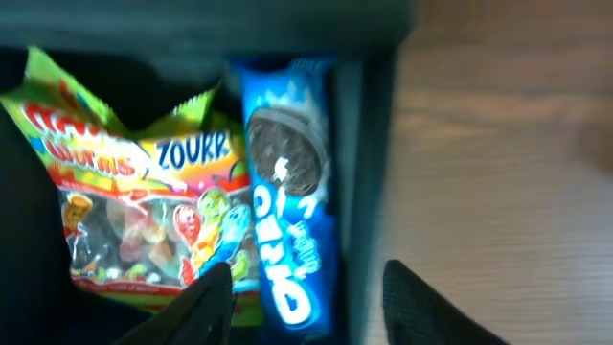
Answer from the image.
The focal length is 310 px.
tcp to the Oreo pack at column 285, row 207 along the approach axis, how far
Use millimeters. Tell me briefly.
Around 65 millimetres forward.
Relative to the hand, does the gummy bag at column 144, row 207 fall on the left or right? Answer in a sentence.
It's left for the gummy bag at column 144, row 207.
Give me the range from the camera to the gummy bag at column 144, row 207. Use millimeters. Tell me briefly.
164 millimetres or so.
sideways offset the Oreo pack at column 285, row 207 vs gripper
Use millimeters. Tell me briefly.
From here, 9 millimetres left.
